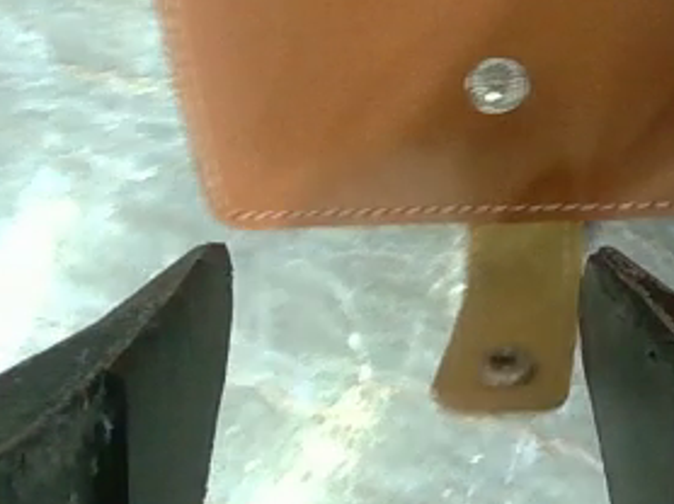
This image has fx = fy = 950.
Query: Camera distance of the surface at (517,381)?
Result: 0.150m
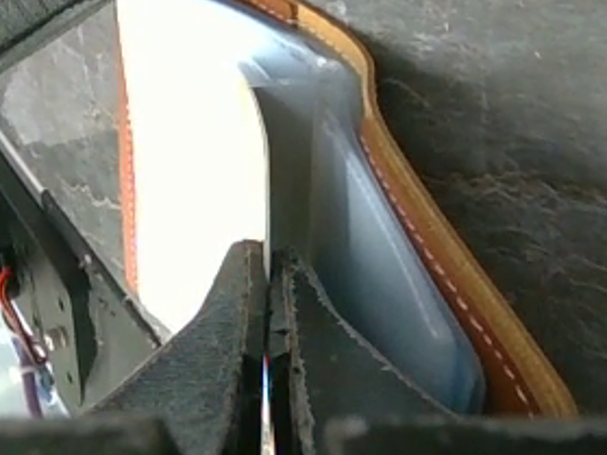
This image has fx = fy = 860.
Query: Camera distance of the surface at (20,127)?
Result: 0.354m
